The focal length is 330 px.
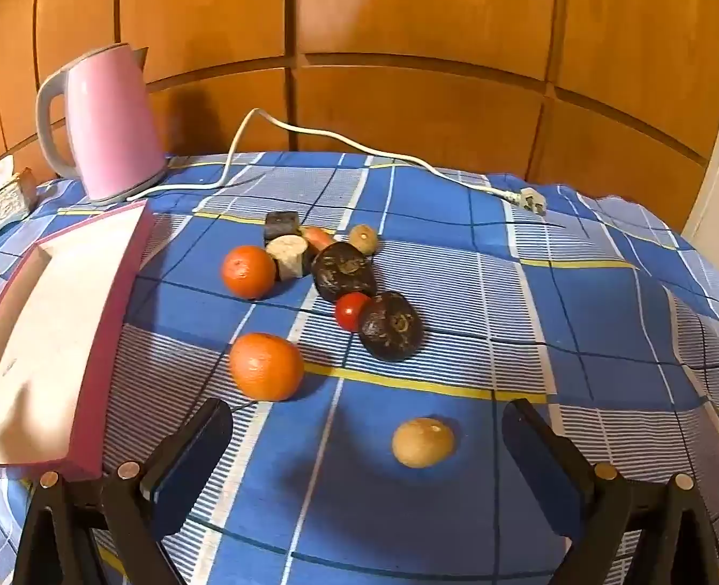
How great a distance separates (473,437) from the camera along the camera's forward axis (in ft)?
0.53

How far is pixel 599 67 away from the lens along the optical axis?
305 millimetres

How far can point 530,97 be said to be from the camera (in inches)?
14.74

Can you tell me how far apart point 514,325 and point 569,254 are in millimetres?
123

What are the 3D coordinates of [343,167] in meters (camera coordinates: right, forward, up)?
(-0.022, 0.427, 0.170)

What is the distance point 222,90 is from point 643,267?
67.9 cm

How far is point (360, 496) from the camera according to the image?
5.35 inches

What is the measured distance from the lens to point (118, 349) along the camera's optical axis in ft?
0.63

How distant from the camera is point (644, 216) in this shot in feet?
1.28

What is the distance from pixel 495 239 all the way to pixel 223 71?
495 mm

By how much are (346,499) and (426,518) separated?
0.128 feet

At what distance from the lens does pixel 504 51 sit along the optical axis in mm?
340

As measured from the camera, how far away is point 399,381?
0.19 m

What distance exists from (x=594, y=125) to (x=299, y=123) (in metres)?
0.47

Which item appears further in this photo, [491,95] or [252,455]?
[491,95]

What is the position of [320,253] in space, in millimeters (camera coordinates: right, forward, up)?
(-29, 238, 28)

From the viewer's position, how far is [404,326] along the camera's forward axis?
0.636 feet

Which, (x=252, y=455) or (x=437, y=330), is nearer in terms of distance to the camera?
(x=252, y=455)

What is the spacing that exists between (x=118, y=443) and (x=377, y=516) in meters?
0.15

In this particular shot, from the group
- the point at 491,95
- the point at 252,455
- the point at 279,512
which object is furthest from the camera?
the point at 491,95

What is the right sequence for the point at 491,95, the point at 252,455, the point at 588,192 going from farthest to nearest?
the point at 588,192
the point at 491,95
the point at 252,455

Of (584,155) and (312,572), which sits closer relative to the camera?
(312,572)

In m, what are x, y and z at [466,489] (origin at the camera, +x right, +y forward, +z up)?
(0.053, 0.137, -0.099)
